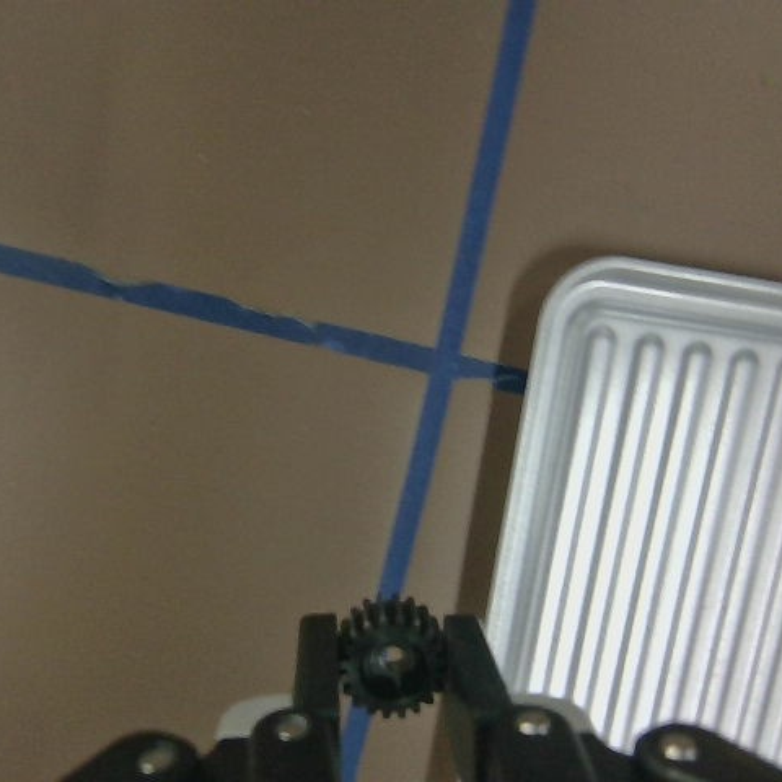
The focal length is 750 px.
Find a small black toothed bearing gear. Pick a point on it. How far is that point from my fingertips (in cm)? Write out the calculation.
Where the fingertips would meet: at (391, 668), depth ~ 16.0 cm
Small black toothed bearing gear: at (393, 650), depth ~ 14.9 cm
Forward = object depth - fingertip depth = 14.9 - 16.0 = -1.1 cm
Right of the fingertips ~ 0.0 cm
Down from the fingertips ~ -0.8 cm
Straight-line distance = sqrt(forward**2 + right**2 + down**2) = sqrt((-1.1)**2 + 0.0**2 + (-0.8)**2) = 1.4 cm
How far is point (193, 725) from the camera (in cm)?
30.1
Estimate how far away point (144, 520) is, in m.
0.287
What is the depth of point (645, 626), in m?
0.309
